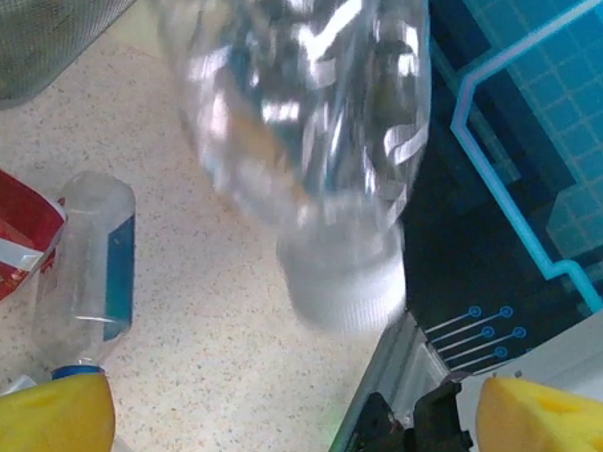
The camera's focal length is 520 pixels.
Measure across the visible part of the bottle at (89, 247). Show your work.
Physical size ≈ 13.5 cm
Opposite edges: (78, 365), (97, 173)
Size in the image = √((97 − 78)² + (365 − 173)²) = 193 px
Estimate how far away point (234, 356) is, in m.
0.47
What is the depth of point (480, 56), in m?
0.65
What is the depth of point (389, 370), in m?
0.67
